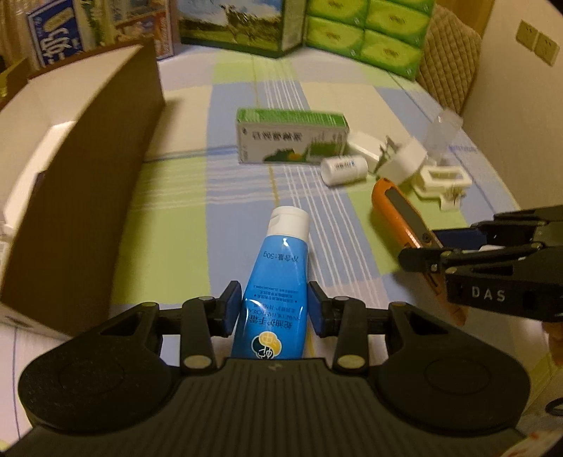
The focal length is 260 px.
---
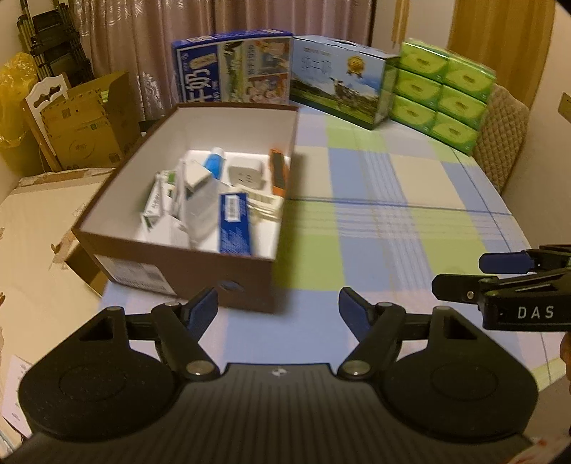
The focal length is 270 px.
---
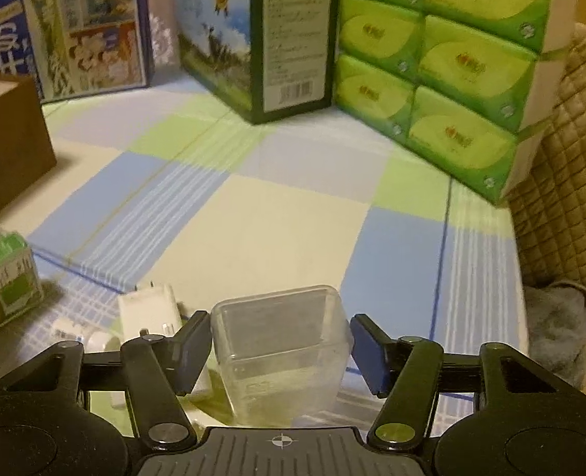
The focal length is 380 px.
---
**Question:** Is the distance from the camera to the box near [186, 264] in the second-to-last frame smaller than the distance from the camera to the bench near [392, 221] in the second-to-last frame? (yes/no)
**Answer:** yes

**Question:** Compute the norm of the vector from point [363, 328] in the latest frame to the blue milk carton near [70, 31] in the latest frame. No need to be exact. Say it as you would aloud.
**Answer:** sixty centimetres

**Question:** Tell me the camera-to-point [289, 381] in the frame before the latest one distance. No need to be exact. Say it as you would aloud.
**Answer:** six centimetres

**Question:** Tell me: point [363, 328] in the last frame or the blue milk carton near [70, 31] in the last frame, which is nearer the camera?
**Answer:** point [363, 328] in the last frame

